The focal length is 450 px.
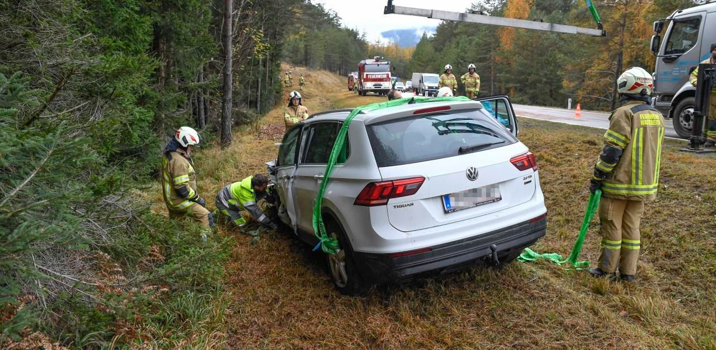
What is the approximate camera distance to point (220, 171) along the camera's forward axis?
33.1 feet

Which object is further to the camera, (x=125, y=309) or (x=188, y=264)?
(x=188, y=264)

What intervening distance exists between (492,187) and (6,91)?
136 inches

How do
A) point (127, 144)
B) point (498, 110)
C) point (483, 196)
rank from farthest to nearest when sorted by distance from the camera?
point (127, 144) > point (498, 110) > point (483, 196)

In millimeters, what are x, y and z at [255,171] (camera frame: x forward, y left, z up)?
(10273, 2367, 77)

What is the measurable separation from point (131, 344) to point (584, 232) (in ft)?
13.6

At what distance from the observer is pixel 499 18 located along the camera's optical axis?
55.9ft

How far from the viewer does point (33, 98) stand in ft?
11.1

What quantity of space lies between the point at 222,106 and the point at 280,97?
67.2 feet

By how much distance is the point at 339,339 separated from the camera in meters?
3.50

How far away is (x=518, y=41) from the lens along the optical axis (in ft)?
148

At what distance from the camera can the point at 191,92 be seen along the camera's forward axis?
12.1 meters

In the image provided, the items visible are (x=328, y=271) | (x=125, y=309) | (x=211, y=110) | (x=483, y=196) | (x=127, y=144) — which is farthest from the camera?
(x=211, y=110)

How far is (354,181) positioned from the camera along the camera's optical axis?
143 inches

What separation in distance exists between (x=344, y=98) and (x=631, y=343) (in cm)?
3620

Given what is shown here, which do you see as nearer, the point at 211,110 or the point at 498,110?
the point at 498,110

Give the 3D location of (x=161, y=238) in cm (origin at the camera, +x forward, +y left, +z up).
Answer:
(421, 185, -60)

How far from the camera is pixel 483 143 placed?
3758mm

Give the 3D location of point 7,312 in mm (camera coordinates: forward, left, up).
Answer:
(2506, 1971, -771)

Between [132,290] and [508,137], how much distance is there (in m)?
3.25

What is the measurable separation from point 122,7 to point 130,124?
83.9 inches

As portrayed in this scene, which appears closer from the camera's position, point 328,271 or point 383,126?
point 383,126

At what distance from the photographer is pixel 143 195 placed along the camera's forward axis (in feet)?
23.8
